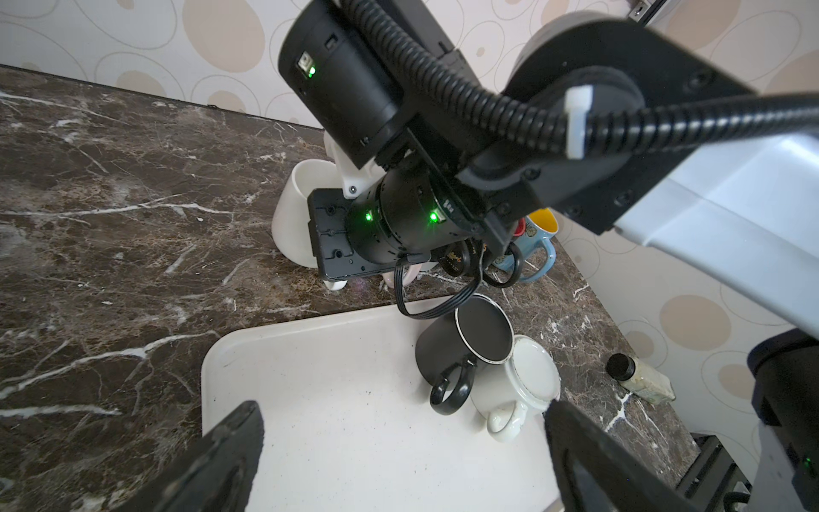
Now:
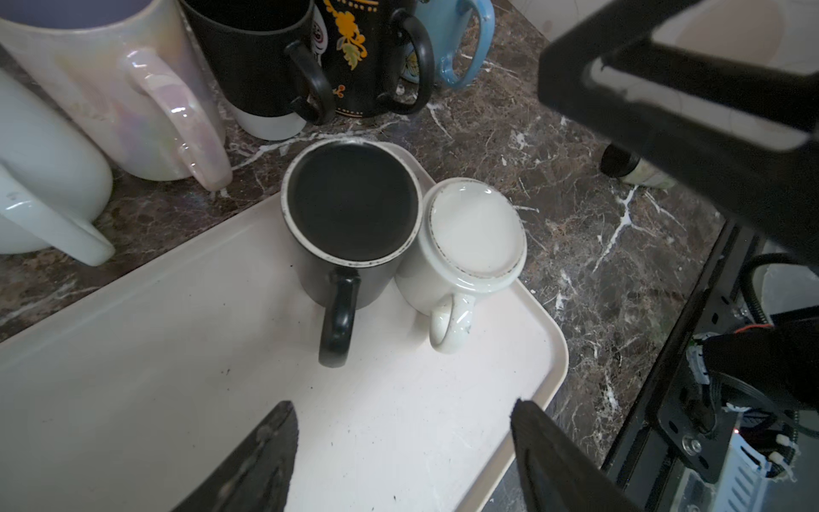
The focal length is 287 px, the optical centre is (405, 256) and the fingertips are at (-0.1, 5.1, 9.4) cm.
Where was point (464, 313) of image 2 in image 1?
[519, 417]
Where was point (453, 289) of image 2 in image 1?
[517, 397]
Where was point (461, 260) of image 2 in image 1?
[526, 382]
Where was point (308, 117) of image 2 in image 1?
[442, 267]
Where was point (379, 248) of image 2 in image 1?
[491, 355]
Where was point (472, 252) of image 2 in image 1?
[531, 380]
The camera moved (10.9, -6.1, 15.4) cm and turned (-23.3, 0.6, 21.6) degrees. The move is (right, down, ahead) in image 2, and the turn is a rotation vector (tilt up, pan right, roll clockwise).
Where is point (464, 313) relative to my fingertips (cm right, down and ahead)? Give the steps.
Match in image 1: (519, 417)
Lens distortion: small, but non-square pixels can throw off triangulation
Estimated depth ≈ 18.3 cm
Right of the camera ≈ 3.7 cm
Down from the camera ≈ 3.4 cm
From the fingertips = (right, down, depth) - fingertips = (3.7, 3.4, 18.3) - (-0.1, 5.1, 9.4) = (3.8, -1.7, 8.9) cm
Between the fingers? no
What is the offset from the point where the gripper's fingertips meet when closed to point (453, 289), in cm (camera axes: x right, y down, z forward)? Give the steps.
Match in image 1: (517, 397)
Lens distortion: small
Without the rotation = (517, 397) rotated by (23.3, -0.6, -21.6) degrees = (525, 228)
Parallax in x = 525 - 453 = 72 px
Pixels from centre = 525 - 405 = 120 px
Depth = (focal length · move right - pixels from centre · move ahead) / parallax = (287 · 10.9 - 120 · 15.4) / 72 = (3128.3 - 1848) / 72 = 1280.3 / 72 = 17.8 cm
Right of the camera ≈ 2.9 cm
Down from the camera ≈ 1.9 cm
From the fingertips = (right, down, depth) - fingertips = (2.9, 1.9, 17.8) - (-0.1, 5.1, 9.4) = (3.0, -3.2, 8.4) cm
Between the fingers? no
